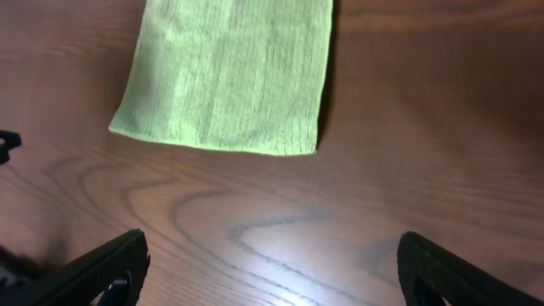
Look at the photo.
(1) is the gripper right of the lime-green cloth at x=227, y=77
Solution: yes
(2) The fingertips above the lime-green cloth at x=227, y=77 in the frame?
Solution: no
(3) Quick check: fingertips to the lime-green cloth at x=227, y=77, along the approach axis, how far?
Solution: 26.5 cm
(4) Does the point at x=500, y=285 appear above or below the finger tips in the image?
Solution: below
